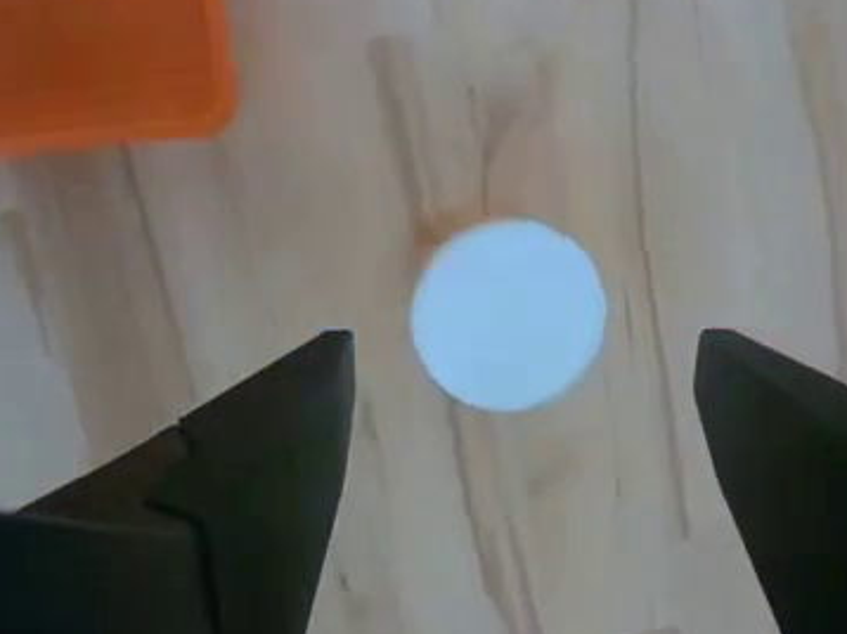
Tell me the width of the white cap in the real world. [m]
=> roughly 0.045 m
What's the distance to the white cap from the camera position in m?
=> Its depth is about 0.176 m.
